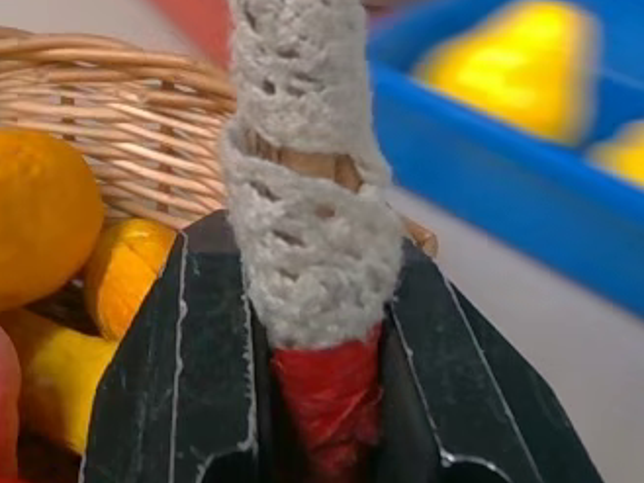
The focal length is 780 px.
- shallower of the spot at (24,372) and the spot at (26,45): spot at (24,372)
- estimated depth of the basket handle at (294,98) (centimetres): 6
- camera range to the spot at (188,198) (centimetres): 25
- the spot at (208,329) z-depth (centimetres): 7
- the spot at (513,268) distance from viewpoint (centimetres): 35
